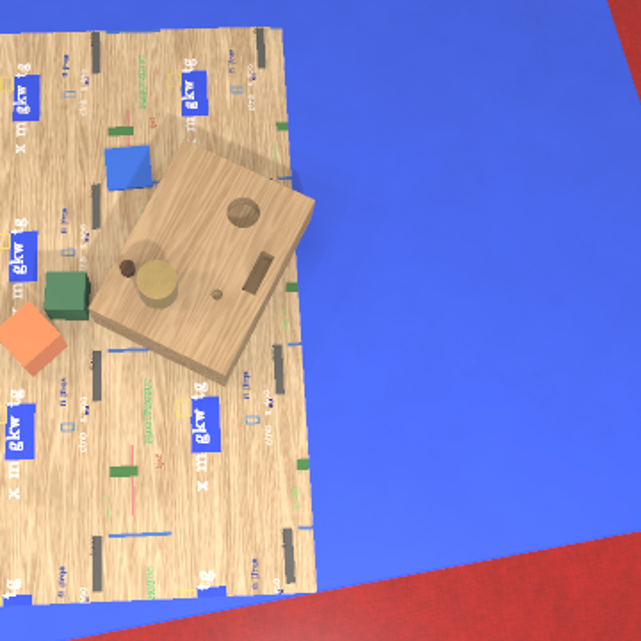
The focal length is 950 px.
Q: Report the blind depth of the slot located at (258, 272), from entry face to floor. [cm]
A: 2.2cm
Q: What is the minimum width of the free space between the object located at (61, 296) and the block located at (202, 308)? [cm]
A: 0.7cm
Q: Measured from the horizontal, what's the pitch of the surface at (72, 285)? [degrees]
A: 0°
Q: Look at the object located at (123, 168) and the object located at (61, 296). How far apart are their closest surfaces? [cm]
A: 10.6cm
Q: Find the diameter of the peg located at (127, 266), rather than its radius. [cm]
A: 1.5cm
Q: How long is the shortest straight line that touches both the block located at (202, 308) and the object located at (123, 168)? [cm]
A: 1.8cm
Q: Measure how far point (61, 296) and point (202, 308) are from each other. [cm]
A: 14.3cm
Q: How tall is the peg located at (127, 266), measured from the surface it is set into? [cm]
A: 1.1cm
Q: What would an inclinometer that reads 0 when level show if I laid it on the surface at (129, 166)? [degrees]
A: 0°
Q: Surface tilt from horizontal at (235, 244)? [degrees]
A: 0°
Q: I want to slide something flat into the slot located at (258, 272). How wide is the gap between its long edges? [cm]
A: 1.5cm
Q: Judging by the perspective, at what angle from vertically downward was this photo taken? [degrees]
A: 17°
